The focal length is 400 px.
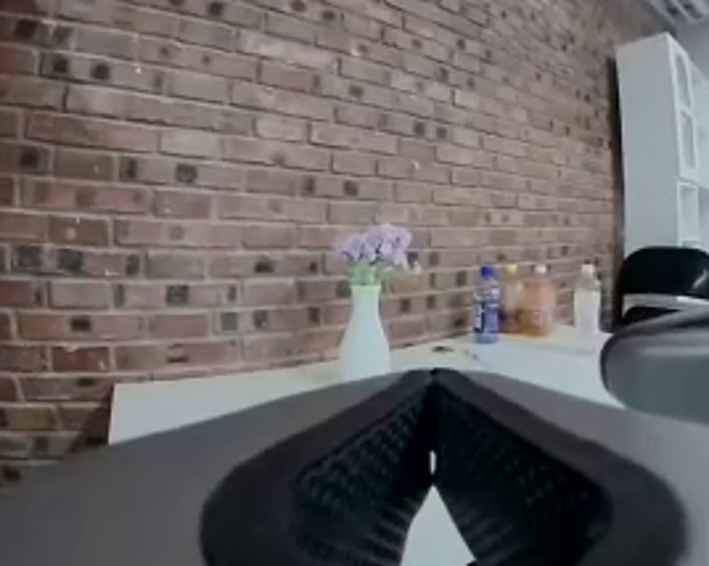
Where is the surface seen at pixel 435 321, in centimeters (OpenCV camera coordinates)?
(21.5, 10.8, 109.0)

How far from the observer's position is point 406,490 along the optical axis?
0.102 metres

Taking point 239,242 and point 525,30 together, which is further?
point 525,30

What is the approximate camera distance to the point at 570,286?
139.3cm

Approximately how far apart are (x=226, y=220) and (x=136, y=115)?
0.266 metres

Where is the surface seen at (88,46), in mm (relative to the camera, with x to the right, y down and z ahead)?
(-519, -402, 613)

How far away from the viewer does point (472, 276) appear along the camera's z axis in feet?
3.722

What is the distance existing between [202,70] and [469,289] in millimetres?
886

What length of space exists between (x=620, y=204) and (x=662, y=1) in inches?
63.81

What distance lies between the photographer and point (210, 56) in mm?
719

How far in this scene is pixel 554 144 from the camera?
1.258 metres

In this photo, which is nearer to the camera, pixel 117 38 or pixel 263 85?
pixel 117 38

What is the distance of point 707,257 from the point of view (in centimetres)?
111.4

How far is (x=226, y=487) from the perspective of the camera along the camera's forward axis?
64mm

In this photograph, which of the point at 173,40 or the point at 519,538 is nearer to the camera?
the point at 519,538

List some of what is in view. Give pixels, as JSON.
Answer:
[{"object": "desk", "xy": [250, 398]}]

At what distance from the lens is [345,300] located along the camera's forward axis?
95.1cm

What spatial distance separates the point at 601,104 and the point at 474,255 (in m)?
1.021
